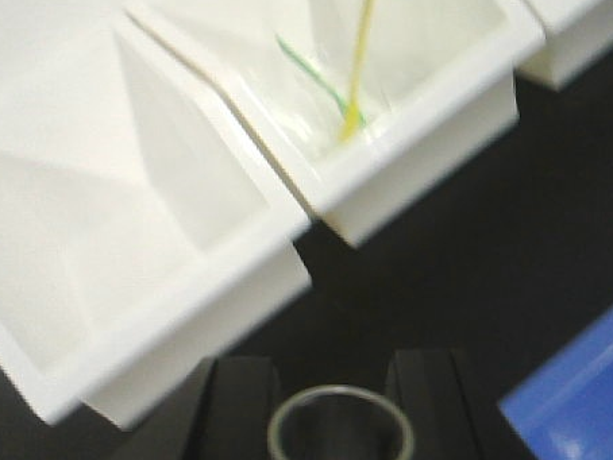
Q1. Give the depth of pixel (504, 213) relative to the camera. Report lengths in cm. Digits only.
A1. 35.2

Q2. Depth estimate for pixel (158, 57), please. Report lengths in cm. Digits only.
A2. 39.7

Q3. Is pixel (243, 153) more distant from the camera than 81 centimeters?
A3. Nope

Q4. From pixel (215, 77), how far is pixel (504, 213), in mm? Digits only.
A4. 166

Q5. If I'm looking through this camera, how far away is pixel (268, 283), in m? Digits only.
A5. 0.352

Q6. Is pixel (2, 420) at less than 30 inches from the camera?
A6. Yep

